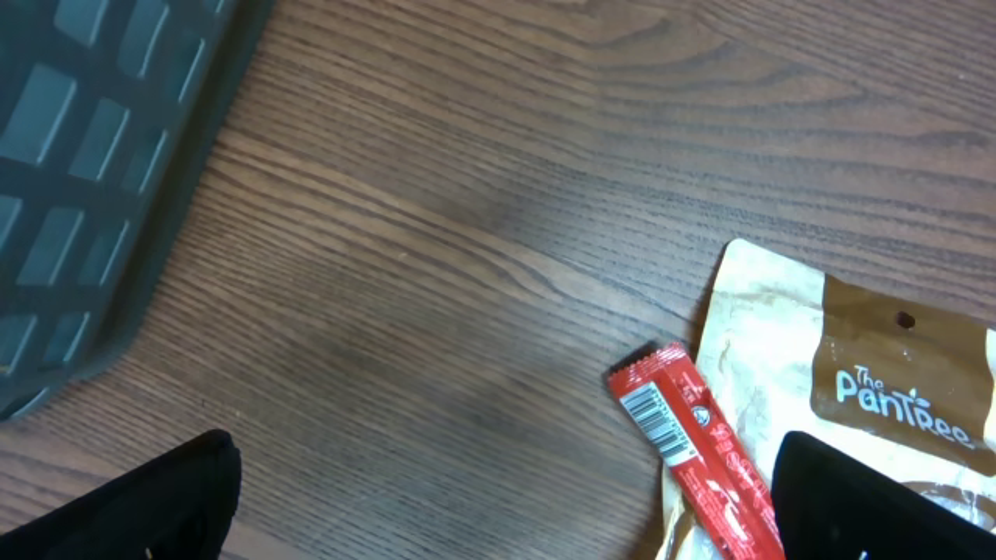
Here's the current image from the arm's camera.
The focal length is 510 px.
do i go right to grab the red stick packet at (659, 388)? (Y/N)
Answer:
Y
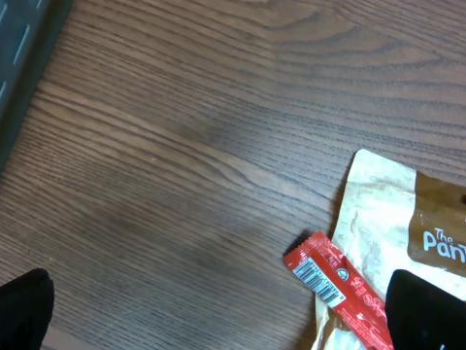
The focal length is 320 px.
do i go right to grab the brown snack pouch at (422, 225)? (Y/N)
Answer:
Y
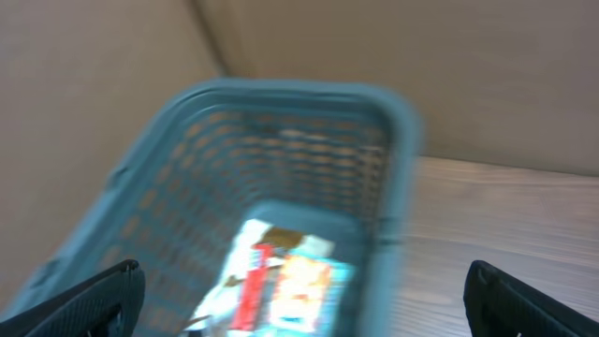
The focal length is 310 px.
do i go right to grab the red bar wrapper at (244, 319)? (Y/N)
Answer:
N
